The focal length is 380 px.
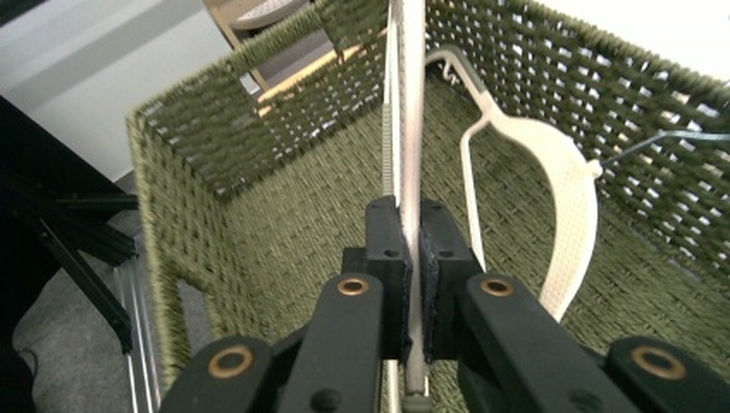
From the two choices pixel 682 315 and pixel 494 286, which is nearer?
pixel 494 286

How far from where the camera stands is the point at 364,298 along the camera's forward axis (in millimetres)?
69

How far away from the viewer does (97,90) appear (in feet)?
3.84

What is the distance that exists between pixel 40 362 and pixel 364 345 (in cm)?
150.3

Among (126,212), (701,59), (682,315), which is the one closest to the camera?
(682,315)

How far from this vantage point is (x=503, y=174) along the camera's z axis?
0.946 feet

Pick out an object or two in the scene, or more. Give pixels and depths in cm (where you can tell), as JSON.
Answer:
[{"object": "hanger", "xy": [414, 104]}, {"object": "basket", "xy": [284, 214], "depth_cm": 33.3}]

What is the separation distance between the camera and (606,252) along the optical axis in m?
0.24

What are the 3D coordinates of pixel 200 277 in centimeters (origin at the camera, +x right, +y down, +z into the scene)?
(-9.8, 4.2, 22.2)

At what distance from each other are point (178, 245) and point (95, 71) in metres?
1.24

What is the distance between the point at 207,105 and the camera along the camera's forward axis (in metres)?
0.30

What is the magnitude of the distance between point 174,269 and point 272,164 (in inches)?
7.08

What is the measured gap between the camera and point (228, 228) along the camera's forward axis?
340 millimetres

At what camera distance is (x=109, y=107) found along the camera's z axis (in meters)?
1.22

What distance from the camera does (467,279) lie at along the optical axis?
0.261 feet

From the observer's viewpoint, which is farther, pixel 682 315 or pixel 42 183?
pixel 42 183

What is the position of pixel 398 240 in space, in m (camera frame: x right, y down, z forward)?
(0.008, 0.008, 0.086)

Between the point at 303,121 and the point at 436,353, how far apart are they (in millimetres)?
296
